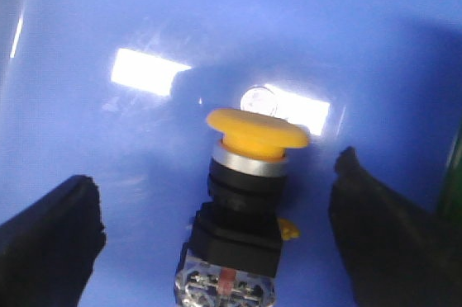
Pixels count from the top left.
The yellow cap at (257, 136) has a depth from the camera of 5 inches.
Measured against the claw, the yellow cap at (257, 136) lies right.
